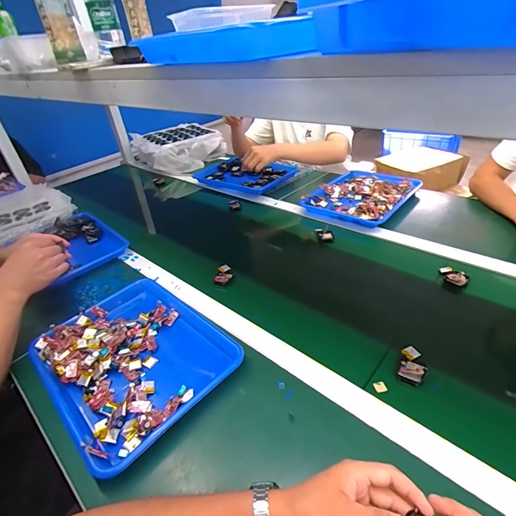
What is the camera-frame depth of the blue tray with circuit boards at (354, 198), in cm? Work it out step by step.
Edges: (300, 205), (422, 182)
Physical size across the view ≈ 36.6 cm
Size in pixels = √((422 − 300)² + (205 − 182)²) = 124 px
Focal length ≈ 320 px
Depth = focal length × physical size ÷ size in pixels = 320 × 36.6 ÷ 124 = 94.5 cm
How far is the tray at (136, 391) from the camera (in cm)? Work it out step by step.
Edges: (89, 472), (234, 341)
Physical size across the view ≈ 33.8 cm
Size in pixels = √((234 − 89)² + (472 − 341)²) = 195 px
Depth = focal length × physical size ÷ size in pixels = 320 × 33.8 ÷ 195 = 55.5 cm
